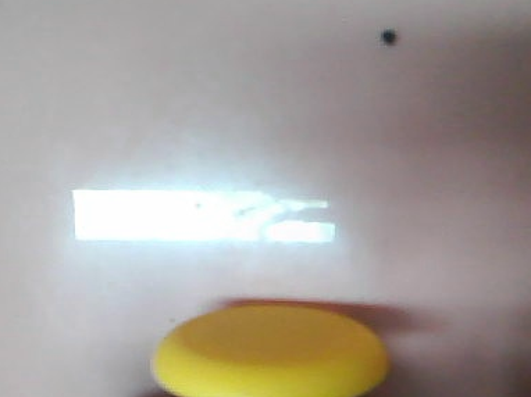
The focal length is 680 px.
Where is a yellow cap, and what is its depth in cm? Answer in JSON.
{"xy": [273, 364], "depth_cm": 10.7}
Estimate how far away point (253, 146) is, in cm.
13.3
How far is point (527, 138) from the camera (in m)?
0.13
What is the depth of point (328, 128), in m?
0.13
